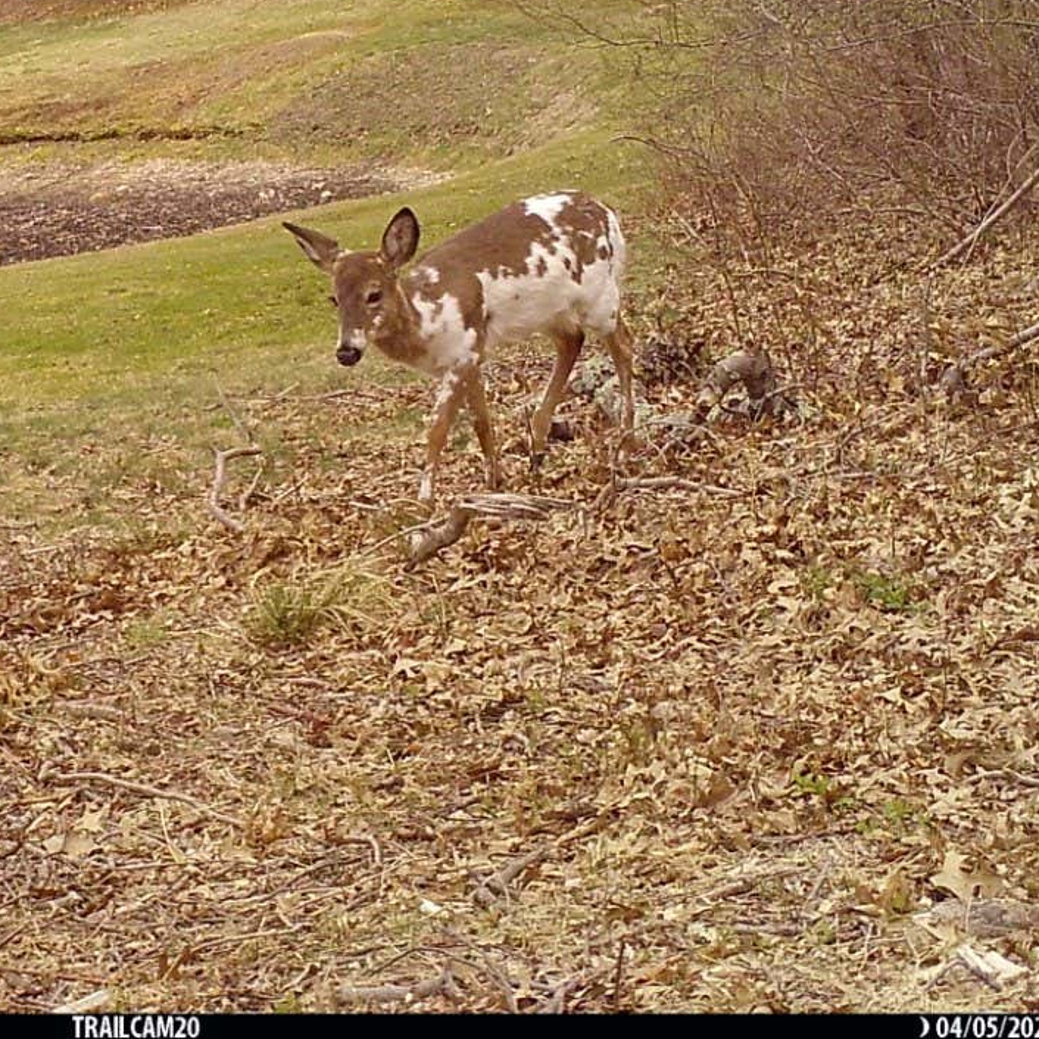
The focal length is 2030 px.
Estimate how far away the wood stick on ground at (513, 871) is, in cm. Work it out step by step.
Endpoints: (474, 901), (555, 846)
True span ≈ 28.1 cm
Span in pixels = √((555 − 474)² + (901 − 846)²) = 98 px
Distance from the camera = focal length × true span ÷ span in pixels = 2030 × 28.1 ÷ 98 = 582.1 cm
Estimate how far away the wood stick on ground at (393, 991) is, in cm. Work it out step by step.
Endpoints: (332, 1002), (455, 982)
True span ≈ 31.6 cm
Span in pixels = √((455 − 332)² + (1002 − 982)²) = 125 px
Distance from the camera = focal length × true span ÷ span in pixels = 2030 × 31.6 ÷ 125 = 513.2 cm
